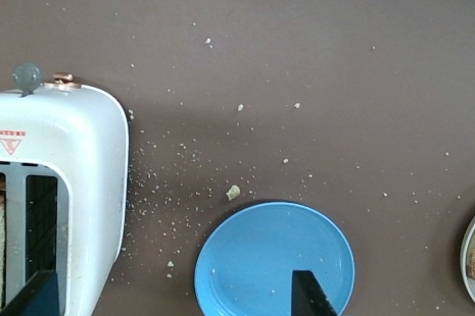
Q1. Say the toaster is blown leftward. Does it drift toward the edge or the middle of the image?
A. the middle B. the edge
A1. B

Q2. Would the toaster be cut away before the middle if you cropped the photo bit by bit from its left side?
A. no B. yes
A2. B

